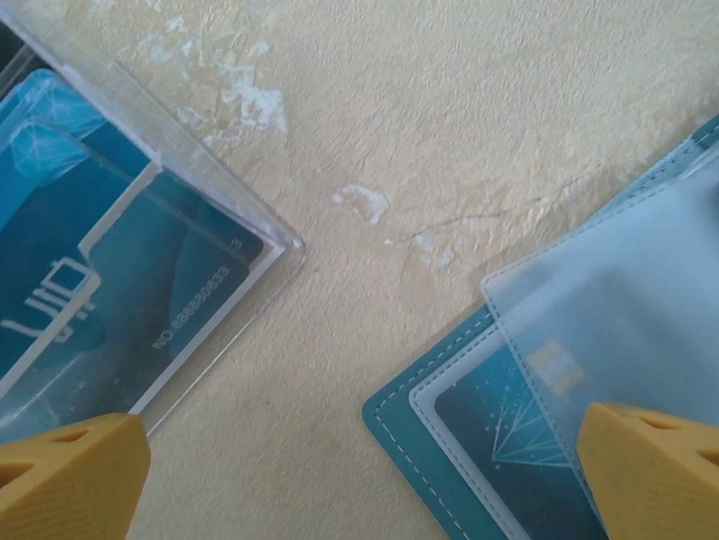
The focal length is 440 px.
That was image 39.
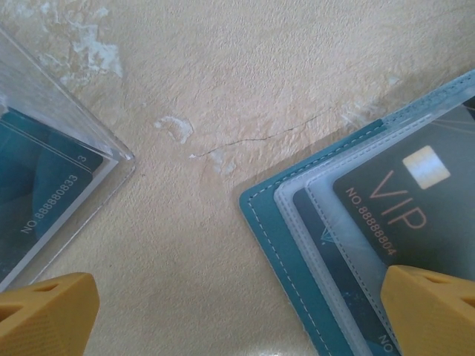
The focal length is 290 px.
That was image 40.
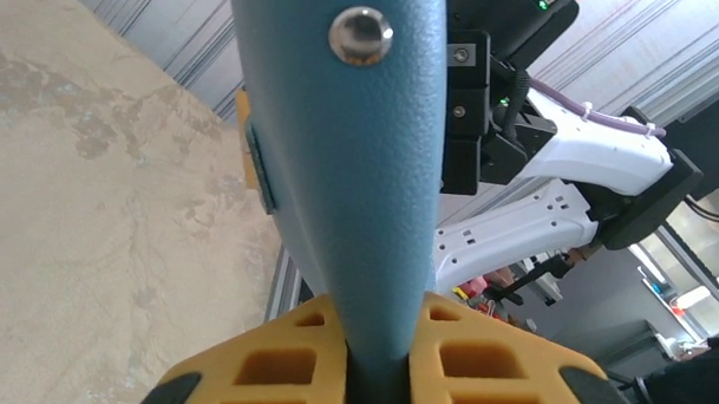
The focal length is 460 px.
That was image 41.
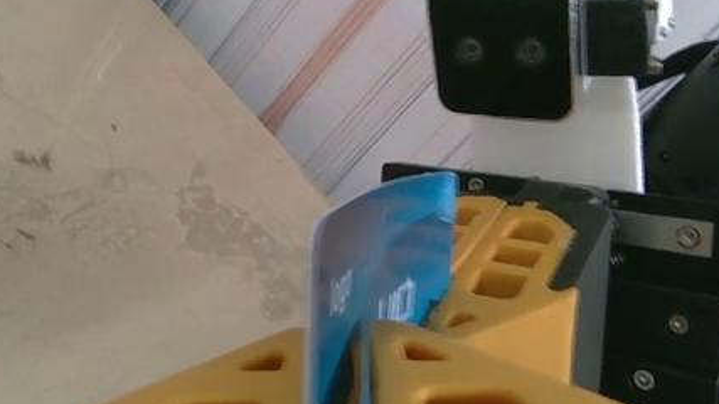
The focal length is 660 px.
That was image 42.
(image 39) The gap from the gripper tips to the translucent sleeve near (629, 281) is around 2.6 inches.
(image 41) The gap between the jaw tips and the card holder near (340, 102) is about 2.3 inches.
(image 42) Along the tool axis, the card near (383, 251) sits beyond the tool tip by 0.6 inches.
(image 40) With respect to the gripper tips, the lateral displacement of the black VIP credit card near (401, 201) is 2.0 inches right.
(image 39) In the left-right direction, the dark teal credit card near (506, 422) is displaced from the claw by 1.3 inches right.
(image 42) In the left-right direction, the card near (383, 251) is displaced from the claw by 0.3 inches right.
